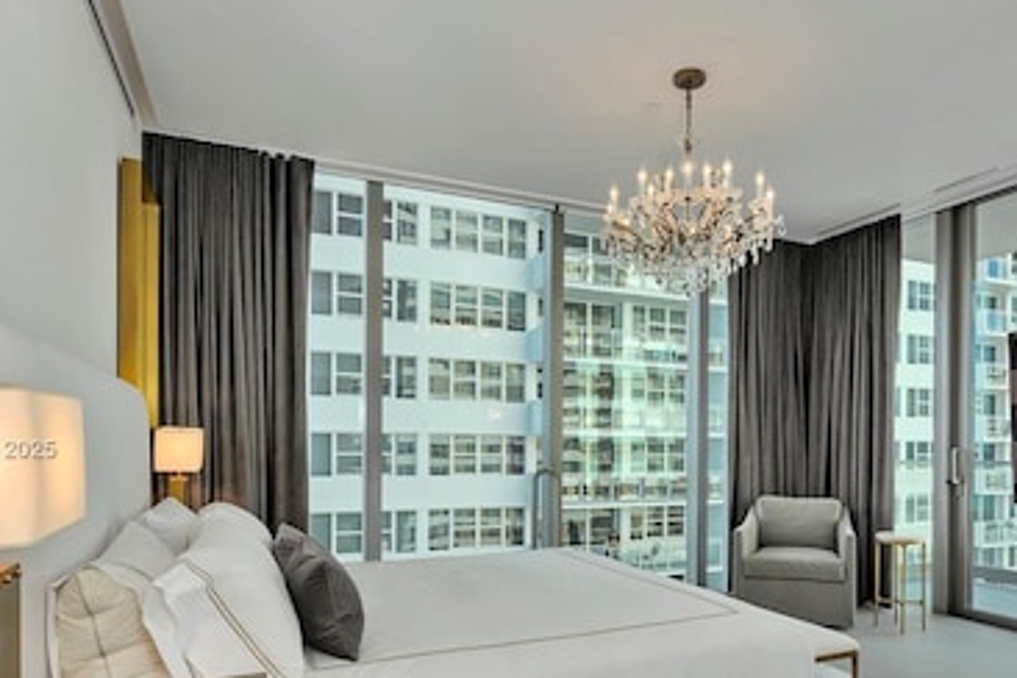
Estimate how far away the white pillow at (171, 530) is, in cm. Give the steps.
Endpoints: (144, 509), (186, 550)
Actual size ≈ 20.8 cm
Size in the image = √((186 − 144)² + (550 − 509)²) = 59 px
Focal length ≈ 740 px
Distance from the camera = focal length × actual size / size in the image = 740 × 20.8 / 59 = 260.9 cm
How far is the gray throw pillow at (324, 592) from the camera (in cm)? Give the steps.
Endpoints: (296, 527), (342, 660)
Actual size ≈ 39.0 cm
Size in the image = √((342 − 296)² + (660 − 527)²) = 141 px
Distance from the camera = focal length × actual size / size in the image = 740 × 39.0 / 141 = 204.7 cm
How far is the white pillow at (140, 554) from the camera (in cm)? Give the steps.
Endpoints: (112, 535), (163, 574)
Actual size ≈ 18.2 cm
Size in the image = √((163 − 112)² + (574 − 535)²) = 64 px
Distance from the camera = focal length × actual size / size in the image = 740 × 18.2 / 64 = 210.4 cm
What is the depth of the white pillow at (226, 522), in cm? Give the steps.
Endpoints: (192, 536), (272, 536)
Actual size ≈ 28.3 cm
Size in the image = 272 − 192 = 80 px
Distance from the camera = focal length × actual size / size in the image = 740 × 28.3 / 80 = 261.8 cm
